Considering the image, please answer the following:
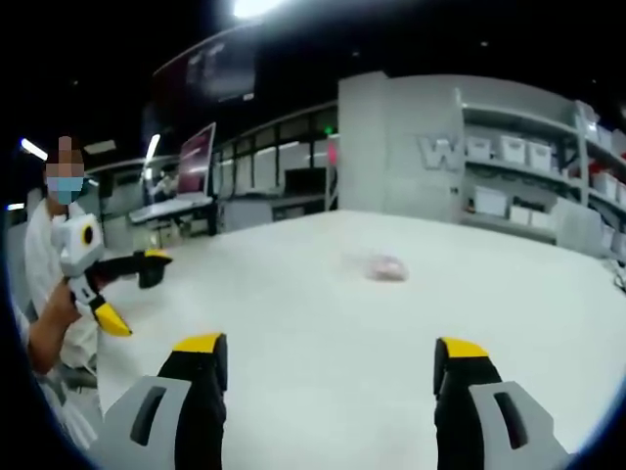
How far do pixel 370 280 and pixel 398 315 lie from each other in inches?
3.65

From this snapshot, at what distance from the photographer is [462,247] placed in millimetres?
448

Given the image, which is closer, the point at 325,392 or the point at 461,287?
the point at 325,392

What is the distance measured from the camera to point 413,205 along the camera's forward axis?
198.6 cm

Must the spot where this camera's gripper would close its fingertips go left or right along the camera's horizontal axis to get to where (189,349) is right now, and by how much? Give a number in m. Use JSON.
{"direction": "left", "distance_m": 0.078}

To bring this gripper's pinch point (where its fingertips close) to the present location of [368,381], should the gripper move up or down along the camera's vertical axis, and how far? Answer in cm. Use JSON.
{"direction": "down", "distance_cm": 5.1}

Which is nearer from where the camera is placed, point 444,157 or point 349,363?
point 349,363

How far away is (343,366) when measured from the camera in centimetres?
14.8

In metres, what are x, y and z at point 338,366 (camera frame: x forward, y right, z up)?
(0.148, 0.012, -0.102)

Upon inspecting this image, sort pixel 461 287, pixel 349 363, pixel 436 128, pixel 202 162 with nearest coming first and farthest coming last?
pixel 349 363, pixel 461 287, pixel 202 162, pixel 436 128

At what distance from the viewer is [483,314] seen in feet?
0.62

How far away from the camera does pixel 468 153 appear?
114.4cm

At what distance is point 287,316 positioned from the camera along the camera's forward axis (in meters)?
0.21

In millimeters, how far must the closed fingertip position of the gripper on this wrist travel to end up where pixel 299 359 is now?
61

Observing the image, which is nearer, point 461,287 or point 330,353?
point 330,353

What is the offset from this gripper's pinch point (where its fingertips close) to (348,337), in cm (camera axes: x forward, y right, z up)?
(5.5, 1.2, -3.5)

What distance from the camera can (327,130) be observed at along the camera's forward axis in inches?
104.96

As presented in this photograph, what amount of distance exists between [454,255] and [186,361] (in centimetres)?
48.5

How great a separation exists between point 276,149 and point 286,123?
477mm

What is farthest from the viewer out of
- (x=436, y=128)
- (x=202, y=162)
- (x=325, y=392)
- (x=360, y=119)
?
(x=360, y=119)

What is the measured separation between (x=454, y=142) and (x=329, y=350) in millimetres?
2261

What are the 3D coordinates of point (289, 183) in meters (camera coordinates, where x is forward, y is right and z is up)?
(2.633, -0.473, 0.795)

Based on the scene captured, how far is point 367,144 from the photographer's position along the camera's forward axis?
2.07 meters

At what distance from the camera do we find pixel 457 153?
5.327 feet

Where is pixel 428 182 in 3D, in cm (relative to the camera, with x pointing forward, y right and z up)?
(185.4, 106.9, 62.2)

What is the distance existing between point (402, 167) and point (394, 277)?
1.98 meters

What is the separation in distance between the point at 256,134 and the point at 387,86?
255.0 centimetres
